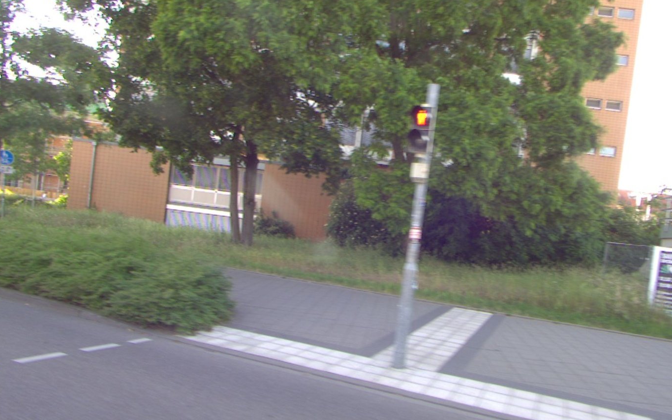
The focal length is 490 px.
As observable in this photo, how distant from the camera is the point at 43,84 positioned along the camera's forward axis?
9875mm

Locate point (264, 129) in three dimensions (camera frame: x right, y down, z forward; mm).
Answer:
(-1801, -1989, 13017)

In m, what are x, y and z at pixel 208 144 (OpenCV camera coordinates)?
(-4.14, -2.01, 16.69)

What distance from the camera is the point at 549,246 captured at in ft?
63.6

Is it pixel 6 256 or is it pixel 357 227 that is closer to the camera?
pixel 6 256

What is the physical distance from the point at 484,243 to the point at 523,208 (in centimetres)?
631

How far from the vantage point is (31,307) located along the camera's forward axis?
7670 mm

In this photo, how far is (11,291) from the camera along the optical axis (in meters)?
8.15

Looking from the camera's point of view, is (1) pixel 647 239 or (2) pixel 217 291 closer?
(2) pixel 217 291

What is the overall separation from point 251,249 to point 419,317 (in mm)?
8787

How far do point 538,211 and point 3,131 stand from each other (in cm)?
1253

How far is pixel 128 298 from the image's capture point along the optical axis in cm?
703

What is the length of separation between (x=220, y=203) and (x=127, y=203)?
5690 mm

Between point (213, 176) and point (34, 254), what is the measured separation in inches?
873

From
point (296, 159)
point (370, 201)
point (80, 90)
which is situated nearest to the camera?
point (80, 90)

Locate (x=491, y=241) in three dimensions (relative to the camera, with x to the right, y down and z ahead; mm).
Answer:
(6549, 1252, 19895)

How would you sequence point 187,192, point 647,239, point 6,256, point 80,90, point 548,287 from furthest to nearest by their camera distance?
point 187,192
point 647,239
point 548,287
point 80,90
point 6,256

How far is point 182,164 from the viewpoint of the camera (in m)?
22.3

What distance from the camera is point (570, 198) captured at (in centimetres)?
1434

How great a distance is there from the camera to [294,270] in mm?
14417

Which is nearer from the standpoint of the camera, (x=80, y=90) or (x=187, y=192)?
(x=80, y=90)

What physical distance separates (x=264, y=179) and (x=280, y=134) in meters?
16.6

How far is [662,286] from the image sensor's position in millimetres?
11884
